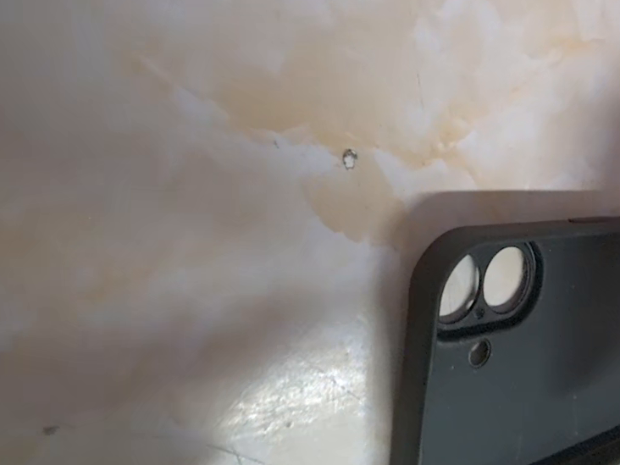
how far away is the surface at <545, 137> from the camera in this shot
Options: 10 inches | 5 inches | 3 inches | 18 inches
5 inches
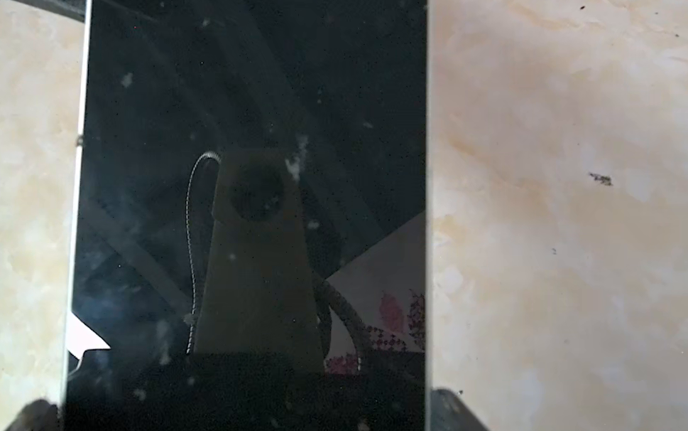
how far away is the surface at <604, 317> from the camera in this shot
Options: 6 inches | 12 inches
12 inches
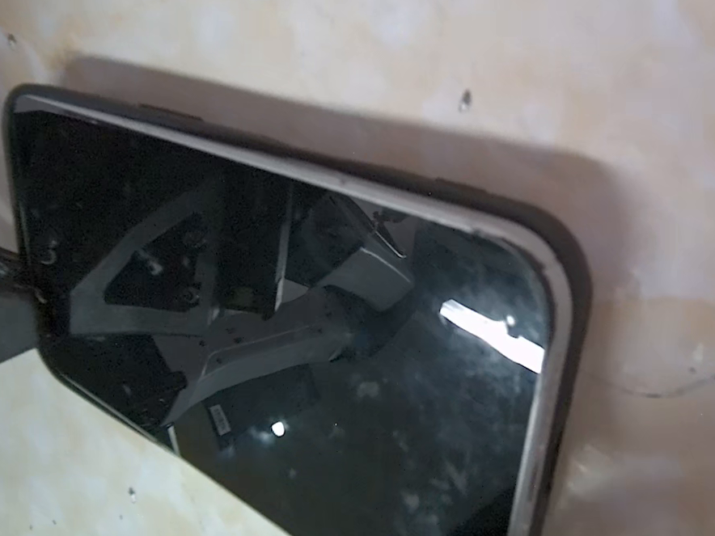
how far away is the surface at <412, 42> from the camera in this shot
Options: 8 inches | 4 inches | 5 inches
4 inches
